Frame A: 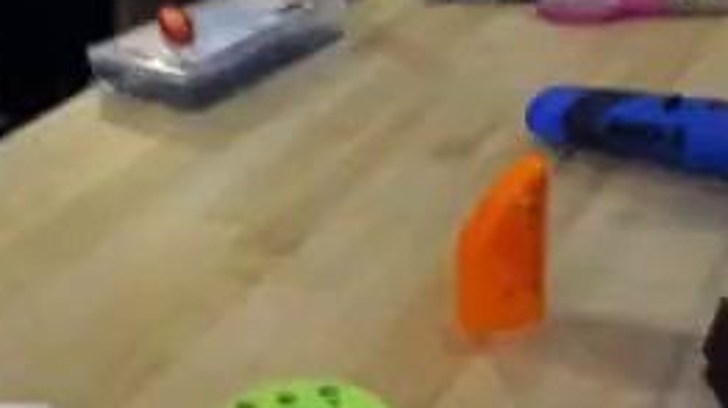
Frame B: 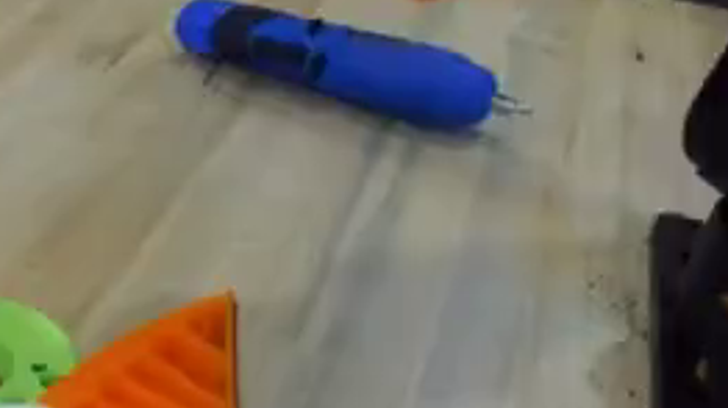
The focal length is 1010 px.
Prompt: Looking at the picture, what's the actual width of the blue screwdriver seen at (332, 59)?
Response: ~4.3 cm

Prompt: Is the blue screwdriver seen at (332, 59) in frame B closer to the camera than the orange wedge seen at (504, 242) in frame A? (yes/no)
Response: no

